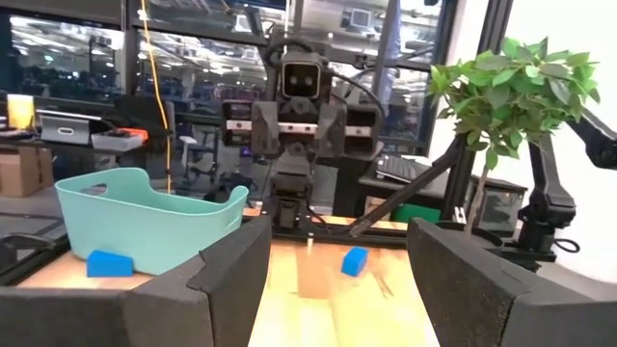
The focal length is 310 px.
- pixel (168, 256) depth from viewpoint: 451 mm
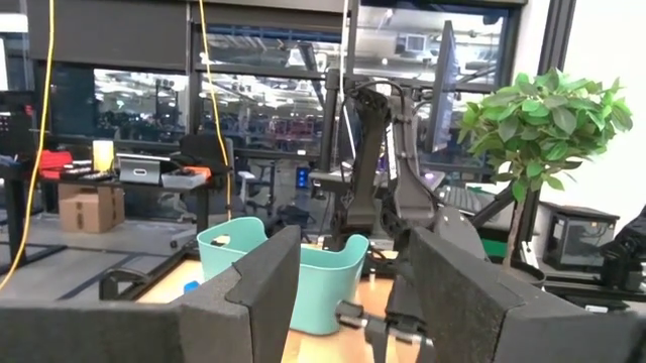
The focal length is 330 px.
- pixel (590, 264) depth from viewpoint: 2983 mm
